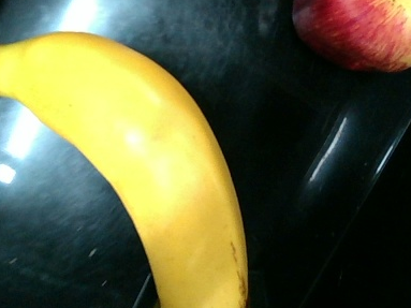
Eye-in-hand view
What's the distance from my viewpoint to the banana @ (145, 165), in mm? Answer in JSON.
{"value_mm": 123}

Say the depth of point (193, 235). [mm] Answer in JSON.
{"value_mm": 123}

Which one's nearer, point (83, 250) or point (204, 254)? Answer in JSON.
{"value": "point (204, 254)"}

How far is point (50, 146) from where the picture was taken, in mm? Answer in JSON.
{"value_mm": 206}

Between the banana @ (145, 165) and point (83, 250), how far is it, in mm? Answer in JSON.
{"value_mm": 116}

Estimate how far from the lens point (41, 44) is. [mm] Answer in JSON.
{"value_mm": 133}

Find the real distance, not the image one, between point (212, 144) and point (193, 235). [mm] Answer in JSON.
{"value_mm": 28}

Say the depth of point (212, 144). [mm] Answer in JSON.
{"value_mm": 129}

